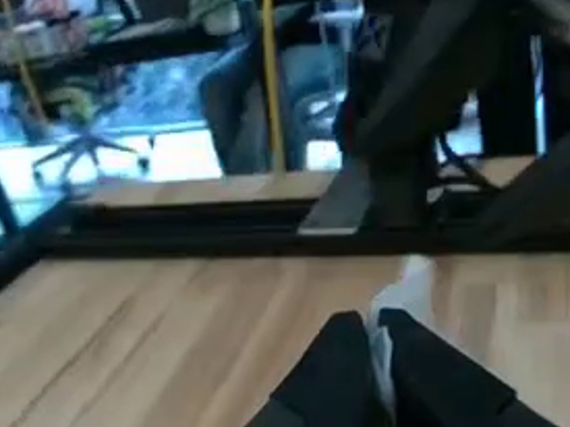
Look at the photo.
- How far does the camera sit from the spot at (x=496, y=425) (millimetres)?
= 66
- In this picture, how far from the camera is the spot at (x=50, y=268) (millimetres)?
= 651
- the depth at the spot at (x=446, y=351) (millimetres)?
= 87
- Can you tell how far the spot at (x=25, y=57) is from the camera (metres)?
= 2.156
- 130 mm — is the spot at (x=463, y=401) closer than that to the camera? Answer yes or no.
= yes
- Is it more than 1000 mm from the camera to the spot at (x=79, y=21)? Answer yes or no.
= yes
